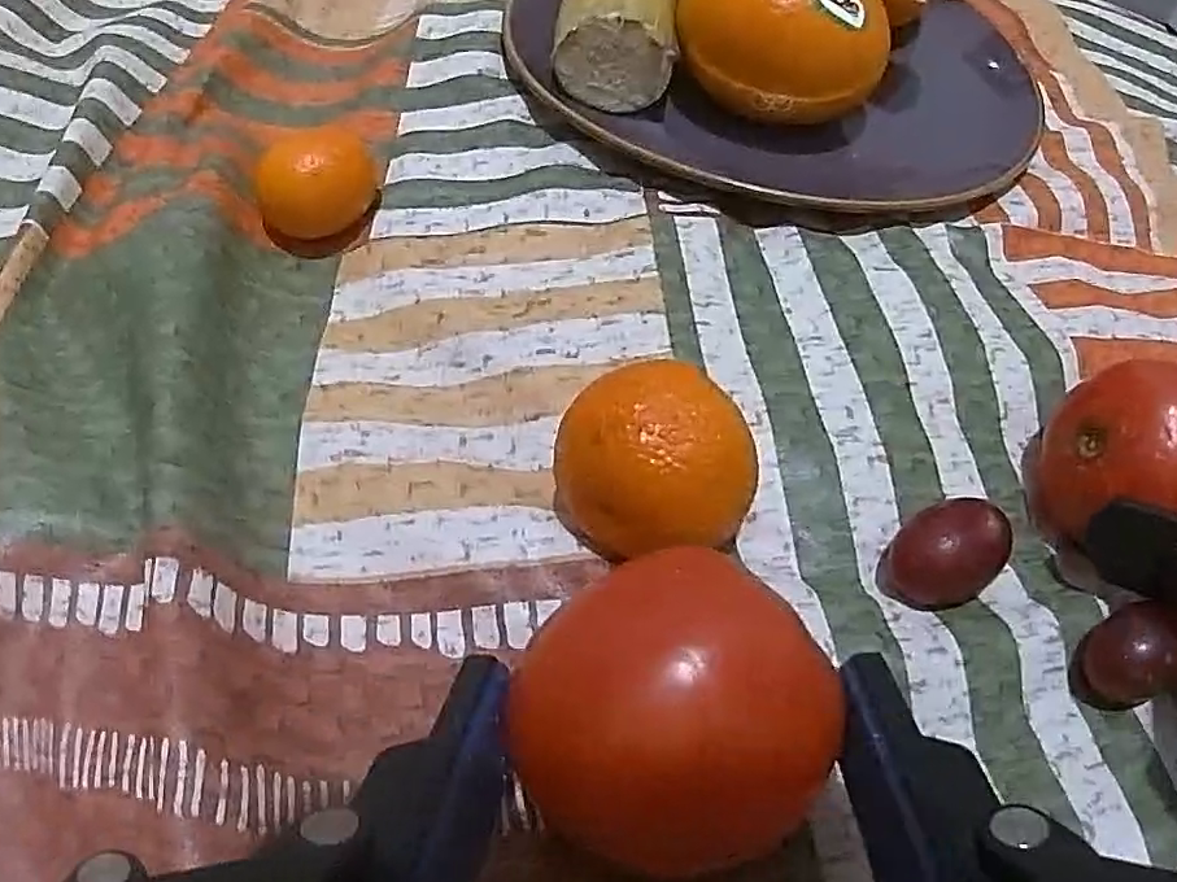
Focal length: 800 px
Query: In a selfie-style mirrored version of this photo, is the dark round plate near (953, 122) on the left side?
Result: Yes.
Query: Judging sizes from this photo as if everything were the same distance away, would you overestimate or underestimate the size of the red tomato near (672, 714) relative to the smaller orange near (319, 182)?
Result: Overestimate.
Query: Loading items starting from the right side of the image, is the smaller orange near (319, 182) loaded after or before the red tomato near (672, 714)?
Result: After.
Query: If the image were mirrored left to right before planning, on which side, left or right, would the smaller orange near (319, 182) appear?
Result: Right.
